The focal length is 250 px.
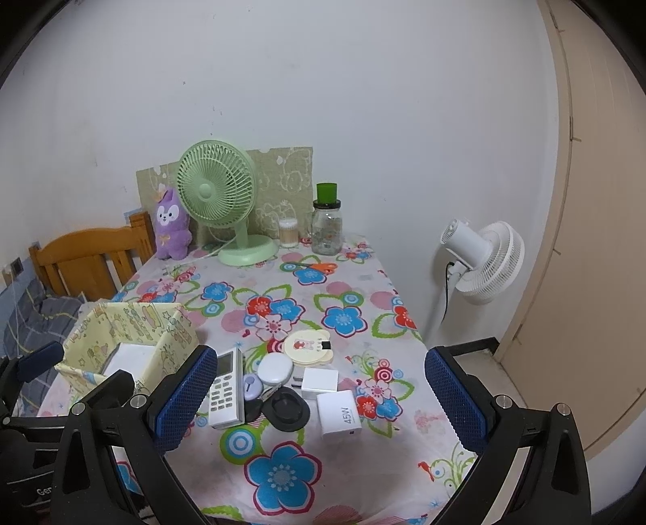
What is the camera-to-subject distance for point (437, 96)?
561mm

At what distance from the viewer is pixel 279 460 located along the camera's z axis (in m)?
0.221

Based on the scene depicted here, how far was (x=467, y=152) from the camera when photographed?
65.6cm

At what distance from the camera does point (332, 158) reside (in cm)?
66.4

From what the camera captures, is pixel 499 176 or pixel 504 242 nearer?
pixel 504 242

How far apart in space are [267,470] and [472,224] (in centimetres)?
95.3

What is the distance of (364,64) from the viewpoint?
0.512 metres

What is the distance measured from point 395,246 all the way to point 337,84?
21.90 inches

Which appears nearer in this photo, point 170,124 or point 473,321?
point 170,124

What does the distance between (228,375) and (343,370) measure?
16.0 centimetres

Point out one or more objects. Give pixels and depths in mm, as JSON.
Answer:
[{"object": "white floor fan", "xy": [480, 263], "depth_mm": 645}, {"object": "white remote", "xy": [226, 389], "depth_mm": 276}, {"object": "small white plug", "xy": [318, 380], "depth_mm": 299}, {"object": "white oval case", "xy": [275, 370], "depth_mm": 321}]

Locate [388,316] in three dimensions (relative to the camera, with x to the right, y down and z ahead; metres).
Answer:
(0.124, 0.072, 0.443)

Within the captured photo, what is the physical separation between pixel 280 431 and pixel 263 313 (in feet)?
0.781

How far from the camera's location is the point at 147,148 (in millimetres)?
573

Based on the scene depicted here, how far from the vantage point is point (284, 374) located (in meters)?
0.317

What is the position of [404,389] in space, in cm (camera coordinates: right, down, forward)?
(11.4, 15.5, 30.4)

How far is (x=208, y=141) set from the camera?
0.434 meters

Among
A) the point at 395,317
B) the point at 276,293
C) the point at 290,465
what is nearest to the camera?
the point at 290,465
